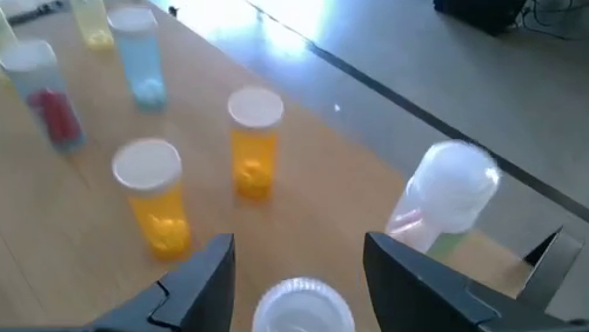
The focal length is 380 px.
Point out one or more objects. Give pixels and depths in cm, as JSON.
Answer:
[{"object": "white-capped bottle", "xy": [298, 331], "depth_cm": 11.1}]

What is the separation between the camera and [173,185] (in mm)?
149

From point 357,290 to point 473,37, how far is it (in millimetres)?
2446

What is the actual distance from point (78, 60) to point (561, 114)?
2.139m

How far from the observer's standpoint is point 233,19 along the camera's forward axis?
2196 millimetres

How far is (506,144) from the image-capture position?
1.708 metres

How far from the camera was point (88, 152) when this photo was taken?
22.6cm

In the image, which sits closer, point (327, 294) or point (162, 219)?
point (327, 294)

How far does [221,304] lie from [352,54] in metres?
2.091

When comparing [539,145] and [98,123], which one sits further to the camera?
[539,145]

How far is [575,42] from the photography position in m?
2.334

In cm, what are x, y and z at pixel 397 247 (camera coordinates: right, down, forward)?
(2.5, 2.0, 9.3)

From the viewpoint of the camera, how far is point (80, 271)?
0.177m

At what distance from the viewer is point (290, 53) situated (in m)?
2.021

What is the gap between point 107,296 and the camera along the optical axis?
6.72 inches

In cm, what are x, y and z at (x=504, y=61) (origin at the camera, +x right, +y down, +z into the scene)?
(112.2, -55.5, 213.0)

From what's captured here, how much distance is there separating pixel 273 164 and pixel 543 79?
7.551 ft

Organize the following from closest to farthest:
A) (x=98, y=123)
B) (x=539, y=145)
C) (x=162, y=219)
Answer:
(x=162, y=219) → (x=98, y=123) → (x=539, y=145)
